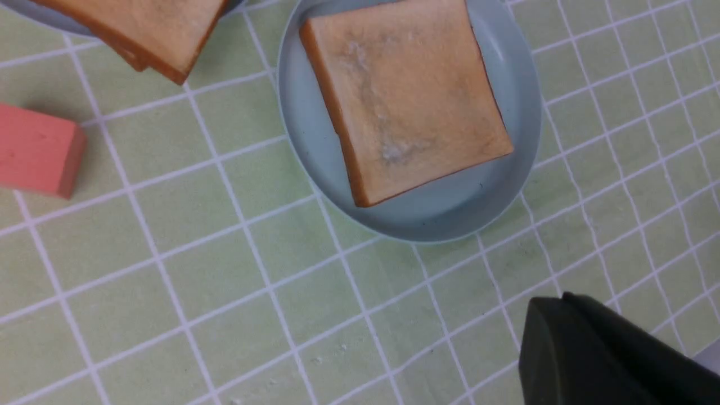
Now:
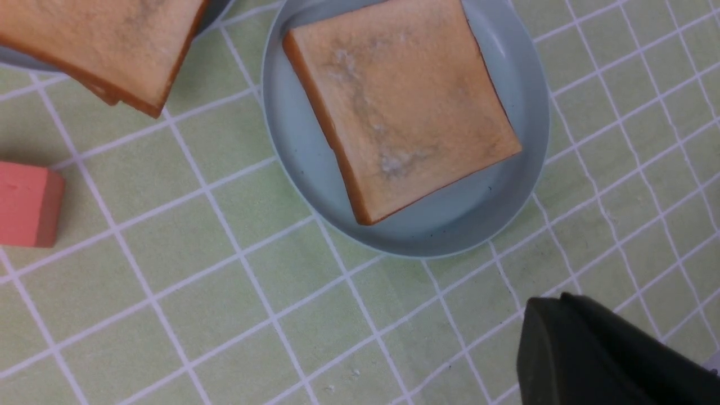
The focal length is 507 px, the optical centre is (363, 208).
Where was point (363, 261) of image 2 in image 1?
[358, 241]
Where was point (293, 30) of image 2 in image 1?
[311, 19]
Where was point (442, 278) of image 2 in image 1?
[431, 265]
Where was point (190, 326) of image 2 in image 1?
[191, 287]
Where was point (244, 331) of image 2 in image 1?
[242, 297]
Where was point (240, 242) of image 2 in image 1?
[244, 212]
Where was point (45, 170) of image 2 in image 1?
[73, 124]
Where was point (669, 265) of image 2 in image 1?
[644, 274]
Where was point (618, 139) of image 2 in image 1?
[604, 151]
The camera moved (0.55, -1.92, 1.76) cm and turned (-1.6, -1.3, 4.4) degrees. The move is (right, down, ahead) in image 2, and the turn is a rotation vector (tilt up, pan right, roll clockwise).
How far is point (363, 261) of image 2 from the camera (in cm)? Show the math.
In image 1: (358, 241)
Lens distortion: small
Without the rotation = (358, 241) rotated by (1.6, 1.3, -4.4) degrees = (371, 227)
Shift in y = 227 - 261 = -34 px
Pixels from centre = 227 - 208 = 19 px
Depth = (focal length * move down - pixels from centre * move ahead) / shift = (507 * (-1.92) - 19 * 1.76) / (-34) = (-973.44 - 33.44) / (-34) = -1006.88 / (-34) = 29.6 cm
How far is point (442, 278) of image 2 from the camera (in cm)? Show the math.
In image 1: (431, 265)
Lens distortion: small
Without the rotation = (431, 265) rotated by (1.6, 1.3, -4.4) degrees = (446, 245)
Shift in y = 245 - 278 = -33 px
Pixels from centre = 245 - 208 = 37 px
Depth = (focal length * move down - pixels from centre * move ahead) / shift = (507 * (-1.92) - 37 * 1.76) / (-33) = (-973.44 - 65.12) / (-33) = -1038.56 / (-33) = 31.5 cm
